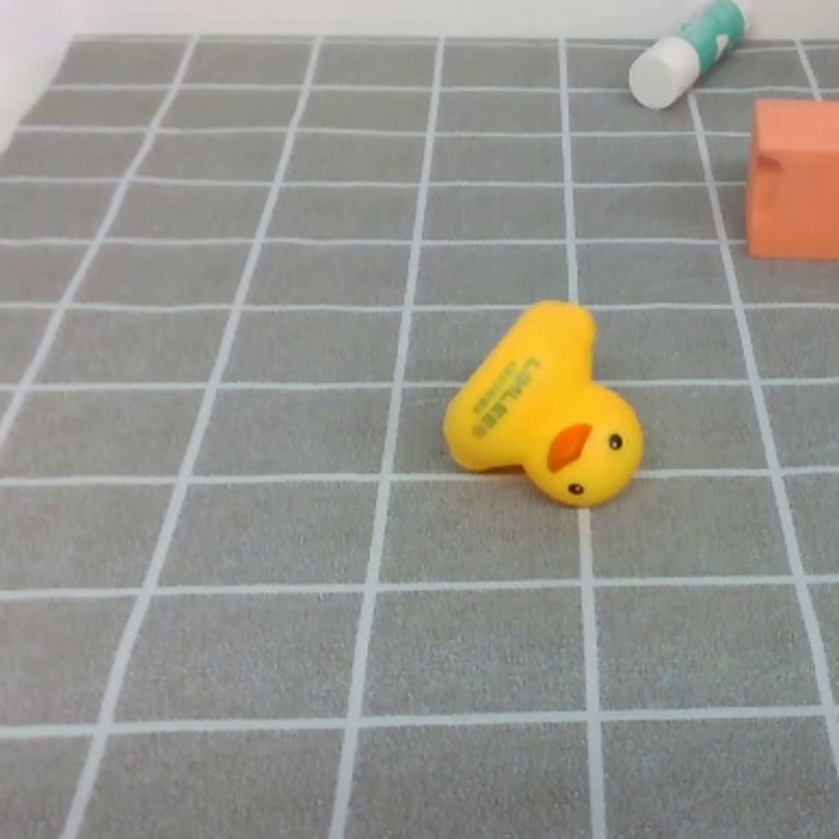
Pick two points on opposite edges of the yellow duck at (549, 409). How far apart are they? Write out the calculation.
Physical size ≈ 4.4 cm
Endpoints: (488, 359), (632, 476)
Apparent size = √((632 − 488)² + (476 − 359)²) = 186 px
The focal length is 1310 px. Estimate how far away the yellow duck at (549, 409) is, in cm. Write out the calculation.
Distance = focal length × physical size / apparent size = 1310 × 4.4 / 186 = 31.0 cm
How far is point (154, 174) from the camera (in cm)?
44.7
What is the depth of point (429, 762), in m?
0.26
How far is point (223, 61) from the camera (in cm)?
51.8
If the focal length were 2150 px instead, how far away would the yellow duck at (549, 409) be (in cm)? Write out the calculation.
Distance = focal length × physical size / apparent size = 2150 × 4.4 / 186 = 50.9 cm
